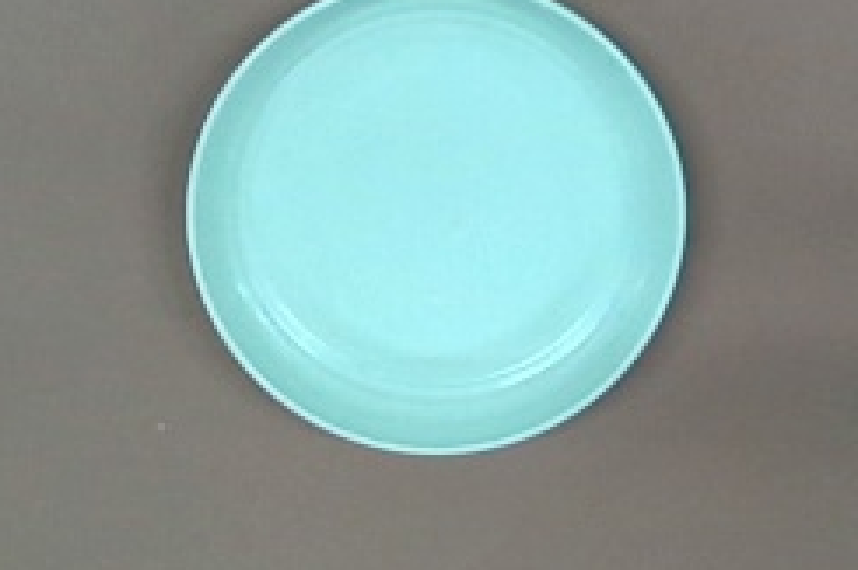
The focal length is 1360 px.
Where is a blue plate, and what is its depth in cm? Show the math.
Position in the image: (436, 215)
Edges: (187, 213), (684, 213)
Apparent size = 684 - 187 = 497 px
True size ≈ 19.9 cm
Distance from the camera = focal length * true size / apparent size = 1360 * 19.9 / 497 = 54.5 cm
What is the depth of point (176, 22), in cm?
54.7
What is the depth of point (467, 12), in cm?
54.2
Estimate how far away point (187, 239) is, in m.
0.566
